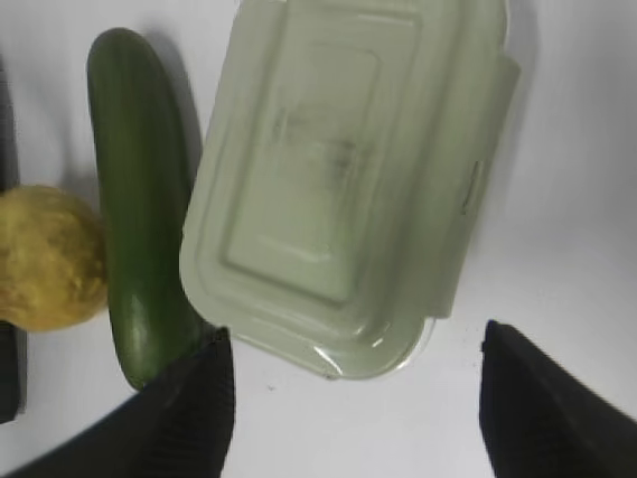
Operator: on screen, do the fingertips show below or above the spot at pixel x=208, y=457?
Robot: In the picture, the fingertips are above the spot at pixel x=208, y=457.
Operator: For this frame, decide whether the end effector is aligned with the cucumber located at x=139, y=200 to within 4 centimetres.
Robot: no
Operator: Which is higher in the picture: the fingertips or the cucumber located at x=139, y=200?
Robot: In the picture, the cucumber located at x=139, y=200 appears higher than the fingertips.
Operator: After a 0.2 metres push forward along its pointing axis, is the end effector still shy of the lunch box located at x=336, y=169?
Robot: no
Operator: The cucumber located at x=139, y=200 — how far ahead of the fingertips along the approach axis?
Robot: 0.15 metres or so.
